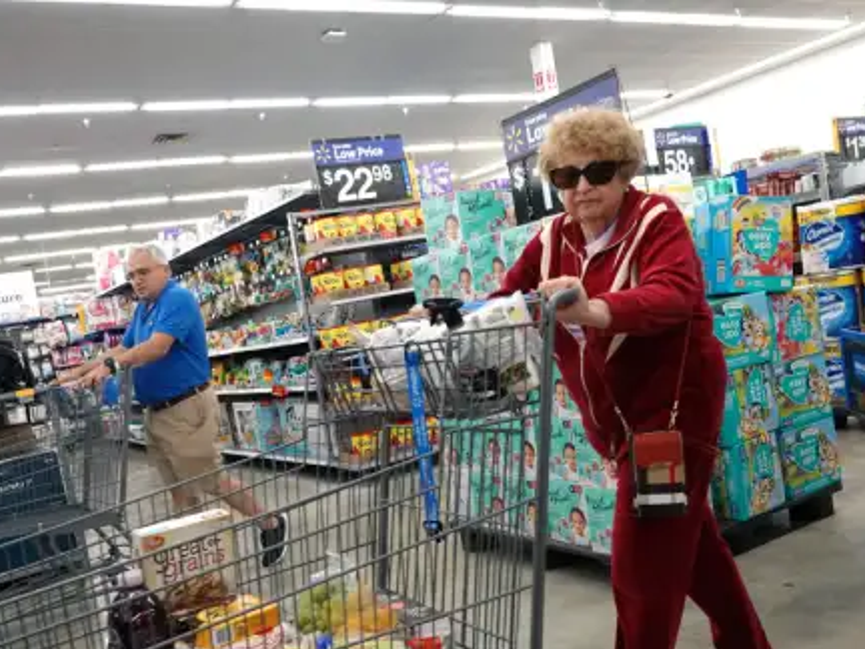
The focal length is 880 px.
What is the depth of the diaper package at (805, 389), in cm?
404.7
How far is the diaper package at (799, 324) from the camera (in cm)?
403.9
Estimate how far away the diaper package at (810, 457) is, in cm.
408.6
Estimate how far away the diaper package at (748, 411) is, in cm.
377.7
